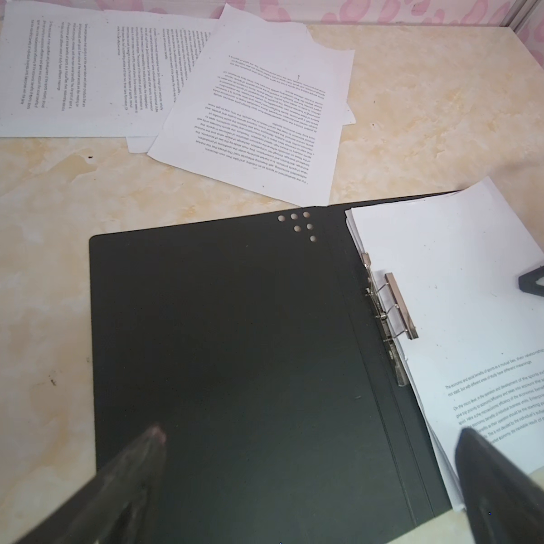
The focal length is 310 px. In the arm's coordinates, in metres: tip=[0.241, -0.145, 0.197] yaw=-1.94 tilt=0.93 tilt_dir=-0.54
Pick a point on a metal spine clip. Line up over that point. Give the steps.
Metal spine clip: at (380, 312)
Spot straight below the gripper: (256, 436)
Error right in the picture: about 0.122 m
Error up in the picture: about 0.107 m
Picture right, in the arm's axes = (cos(yaw), sin(yaw)) = (cos(-1.94), sin(-1.94)) = (-0.361, -0.933)
Picture up, in the arm's axes = (-sin(yaw), cos(yaw)) = (0.933, -0.361)
Move = error right * picture right + error up * picture up = 0.122 * (-0.361, -0.933) + 0.107 * (0.933, -0.361) = (0.056, -0.152) m
Target = tip + move = (0.241, -0.145) + (0.056, -0.152) = (0.297, -0.297) m
Distance to move = sqrt(0.056^2 + (-0.152)^2) = 0.162 m
Lined up already (within 0.02 m)? 0.162 >= 0.02, so no
